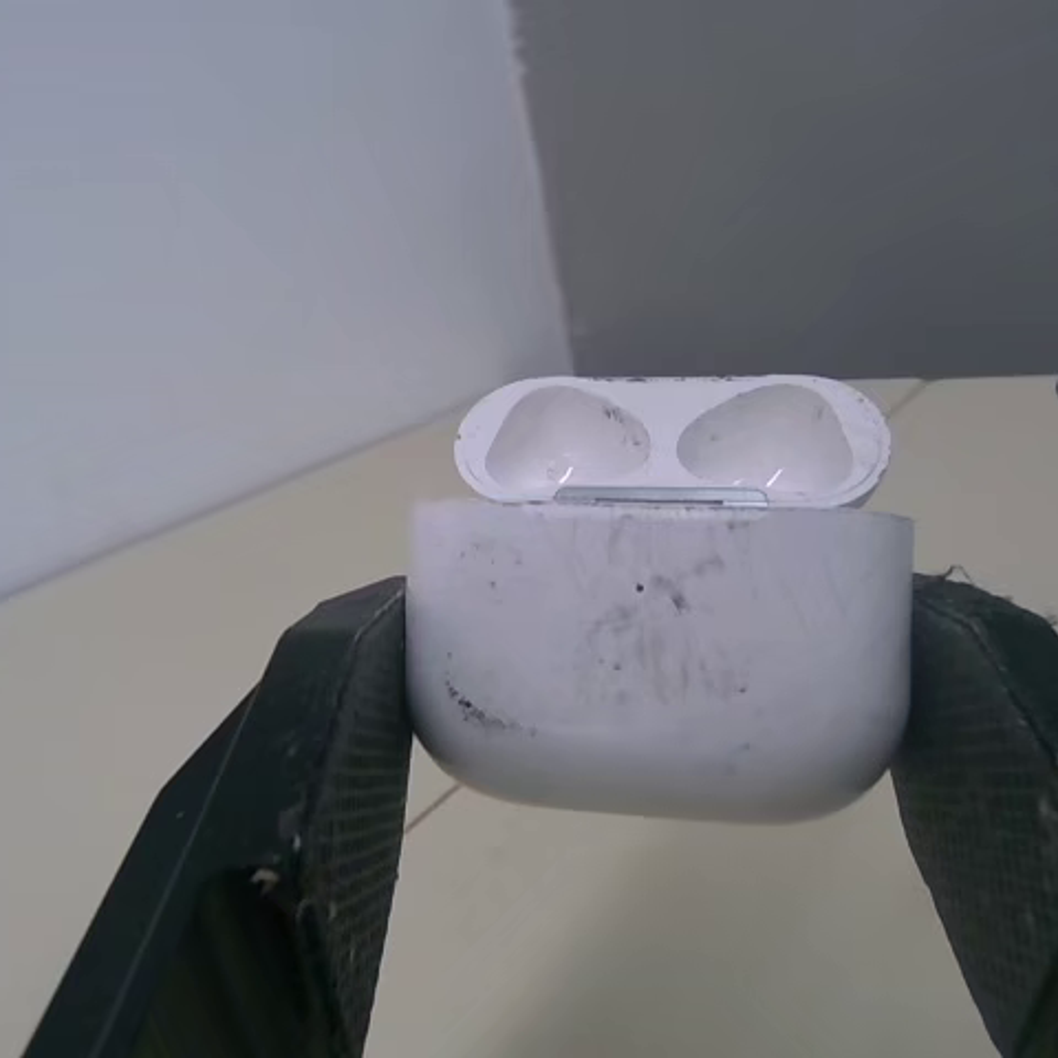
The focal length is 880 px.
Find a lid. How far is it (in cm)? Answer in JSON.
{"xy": [772, 439], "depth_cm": 9.3}
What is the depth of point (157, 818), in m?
0.063
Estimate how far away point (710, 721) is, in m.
0.075
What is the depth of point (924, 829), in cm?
8.1
